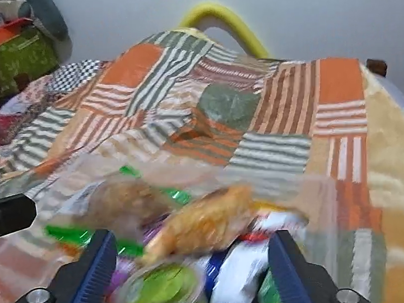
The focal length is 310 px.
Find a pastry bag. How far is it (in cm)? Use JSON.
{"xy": [209, 215], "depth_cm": 21.4}
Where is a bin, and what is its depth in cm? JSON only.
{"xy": [324, 231], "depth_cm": 21.3}
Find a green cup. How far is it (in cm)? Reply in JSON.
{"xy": [165, 290], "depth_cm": 17.5}
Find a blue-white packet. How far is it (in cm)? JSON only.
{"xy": [240, 280], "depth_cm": 19.5}
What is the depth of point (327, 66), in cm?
63.5
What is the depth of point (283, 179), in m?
0.257
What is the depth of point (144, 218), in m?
0.232
